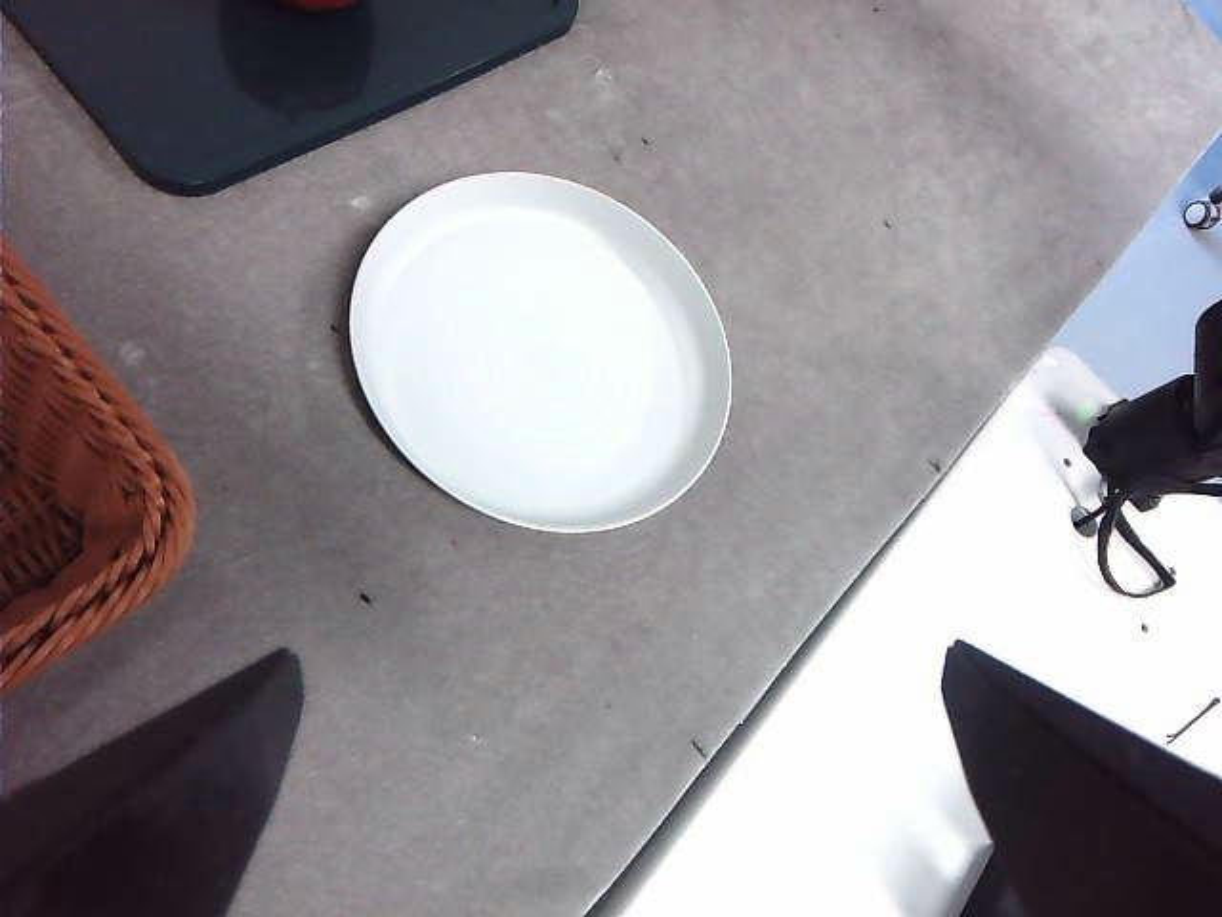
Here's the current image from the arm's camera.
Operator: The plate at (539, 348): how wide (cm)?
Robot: 19.0 centimetres
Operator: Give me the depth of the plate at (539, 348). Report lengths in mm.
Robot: 424 millimetres
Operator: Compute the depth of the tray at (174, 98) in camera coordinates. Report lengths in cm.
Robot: 39.3 centimetres
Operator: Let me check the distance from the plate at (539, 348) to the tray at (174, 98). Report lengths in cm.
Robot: 19.7 centimetres
